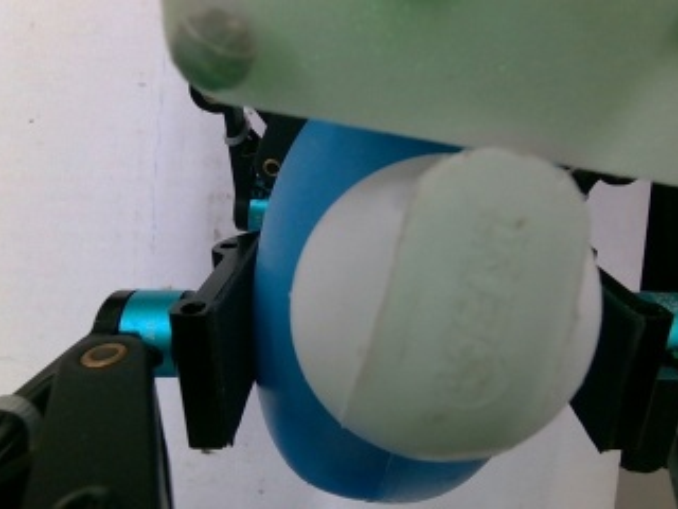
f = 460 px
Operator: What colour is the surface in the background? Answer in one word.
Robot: White
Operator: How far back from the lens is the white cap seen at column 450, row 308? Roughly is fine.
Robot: The distance from the camera to the white cap seen at column 450, row 308 is 6 cm.
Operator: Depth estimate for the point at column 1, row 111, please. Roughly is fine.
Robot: Measured from the camera, the point at column 1, row 111 is 29 cm away.
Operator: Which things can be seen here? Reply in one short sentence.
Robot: There is a blue object with a white cap, black gripper jaws with teal metal parts, and a translucent pale green piece at the top.
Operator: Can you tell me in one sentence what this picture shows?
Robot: A black gripper with shiny blue-green parts is holding a rounded blue object with a white, embossed cap, seen up close from above.
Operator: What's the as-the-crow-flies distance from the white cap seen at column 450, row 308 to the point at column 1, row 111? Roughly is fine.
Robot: Measured point to point, the white cap seen at column 450, row 308 and the point at column 1, row 111 are 33 cm apart.
